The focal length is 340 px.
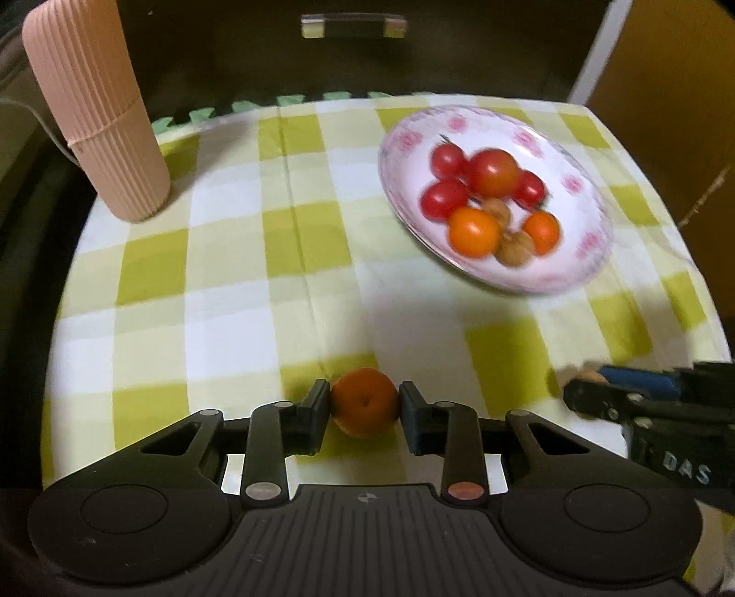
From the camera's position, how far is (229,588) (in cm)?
3.4

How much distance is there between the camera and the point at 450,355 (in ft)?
0.654

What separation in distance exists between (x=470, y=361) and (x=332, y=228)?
125mm

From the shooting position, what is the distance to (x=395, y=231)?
0.232 m

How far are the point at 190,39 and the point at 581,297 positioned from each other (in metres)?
0.396

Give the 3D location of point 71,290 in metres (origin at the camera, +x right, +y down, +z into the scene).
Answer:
(-0.222, -0.015, 0.188)

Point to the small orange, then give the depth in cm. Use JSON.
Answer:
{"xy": [364, 401], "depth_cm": 14.2}

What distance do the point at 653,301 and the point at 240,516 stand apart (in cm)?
33.1

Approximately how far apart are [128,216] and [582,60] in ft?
1.590

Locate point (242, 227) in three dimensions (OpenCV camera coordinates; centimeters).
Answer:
(-8.6, -5.8, 22.3)

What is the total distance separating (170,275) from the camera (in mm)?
203

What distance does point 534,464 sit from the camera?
0.215 feet

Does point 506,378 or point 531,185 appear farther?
point 531,185

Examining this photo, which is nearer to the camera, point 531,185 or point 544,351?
point 544,351

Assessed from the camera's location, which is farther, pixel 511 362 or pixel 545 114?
pixel 545 114

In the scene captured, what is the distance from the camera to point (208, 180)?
9.44 inches

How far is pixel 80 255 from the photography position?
0.661 ft

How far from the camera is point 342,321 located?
0.662 ft
